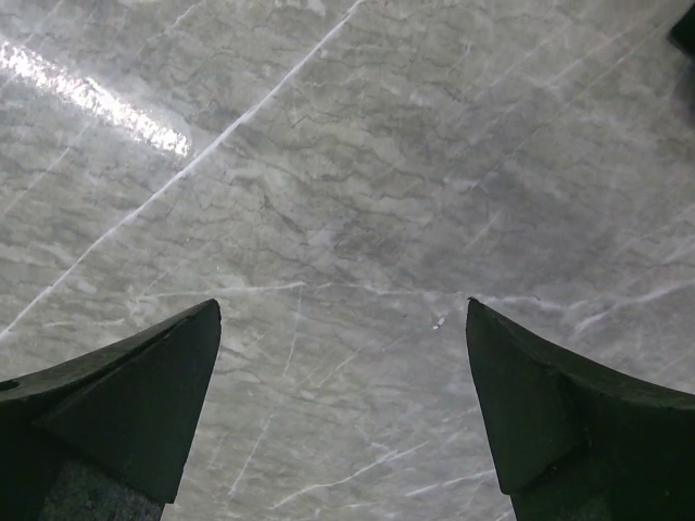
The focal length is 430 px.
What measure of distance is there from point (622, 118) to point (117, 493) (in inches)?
9.61

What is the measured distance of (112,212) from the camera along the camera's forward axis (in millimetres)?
215

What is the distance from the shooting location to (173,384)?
0.11 meters

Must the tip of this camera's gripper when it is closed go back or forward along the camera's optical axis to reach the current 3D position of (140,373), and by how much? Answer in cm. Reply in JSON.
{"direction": "back", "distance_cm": 5.3}

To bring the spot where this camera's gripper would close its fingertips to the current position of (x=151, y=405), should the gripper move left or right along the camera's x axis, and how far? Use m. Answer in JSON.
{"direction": "left", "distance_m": 0.043}

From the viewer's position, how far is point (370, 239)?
22.8cm

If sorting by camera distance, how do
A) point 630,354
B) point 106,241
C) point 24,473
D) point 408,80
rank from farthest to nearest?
point 630,354 > point 106,241 > point 408,80 > point 24,473

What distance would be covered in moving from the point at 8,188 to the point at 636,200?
32.0 cm

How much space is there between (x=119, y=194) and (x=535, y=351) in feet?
0.66

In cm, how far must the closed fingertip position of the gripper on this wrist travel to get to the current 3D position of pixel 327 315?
10.0

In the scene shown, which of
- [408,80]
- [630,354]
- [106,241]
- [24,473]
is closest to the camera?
[24,473]

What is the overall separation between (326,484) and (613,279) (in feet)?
0.79

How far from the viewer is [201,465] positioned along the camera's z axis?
0.30 m

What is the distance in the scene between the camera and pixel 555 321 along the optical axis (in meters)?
0.26

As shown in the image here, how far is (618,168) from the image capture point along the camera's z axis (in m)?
0.22

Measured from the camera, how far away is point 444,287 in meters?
0.24

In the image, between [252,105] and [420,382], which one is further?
[420,382]

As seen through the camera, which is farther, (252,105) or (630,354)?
(630,354)

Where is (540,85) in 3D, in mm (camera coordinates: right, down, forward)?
(86, -81, 197)

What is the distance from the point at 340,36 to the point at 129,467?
0.574 feet

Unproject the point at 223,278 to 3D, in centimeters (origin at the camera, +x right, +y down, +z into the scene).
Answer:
(-7.3, 1.1, 23.4)

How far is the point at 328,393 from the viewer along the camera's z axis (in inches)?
10.77

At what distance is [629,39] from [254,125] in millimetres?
175

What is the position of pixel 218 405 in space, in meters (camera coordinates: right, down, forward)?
(-0.088, 0.095, 0.274)

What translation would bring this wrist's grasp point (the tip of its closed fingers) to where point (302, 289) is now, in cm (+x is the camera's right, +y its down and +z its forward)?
(-2.5, -0.1, 9.0)

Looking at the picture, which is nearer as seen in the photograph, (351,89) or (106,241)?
(351,89)

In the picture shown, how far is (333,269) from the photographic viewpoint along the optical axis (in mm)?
235
